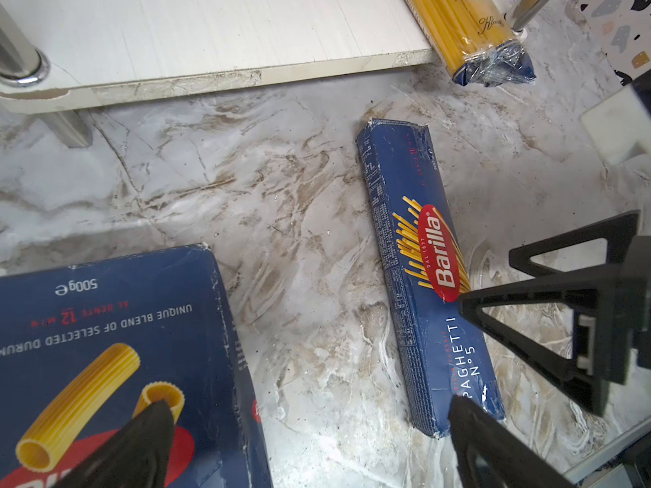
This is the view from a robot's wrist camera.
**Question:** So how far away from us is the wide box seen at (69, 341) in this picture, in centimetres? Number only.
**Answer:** 13.2

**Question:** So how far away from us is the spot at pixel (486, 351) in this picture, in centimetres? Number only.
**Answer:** 23.9

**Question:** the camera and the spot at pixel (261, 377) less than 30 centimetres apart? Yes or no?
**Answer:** Yes.

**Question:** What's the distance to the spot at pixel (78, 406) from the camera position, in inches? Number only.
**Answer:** 5.0

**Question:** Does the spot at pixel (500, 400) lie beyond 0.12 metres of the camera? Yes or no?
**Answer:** Yes.

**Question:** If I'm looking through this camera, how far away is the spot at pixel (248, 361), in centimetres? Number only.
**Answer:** 21.6

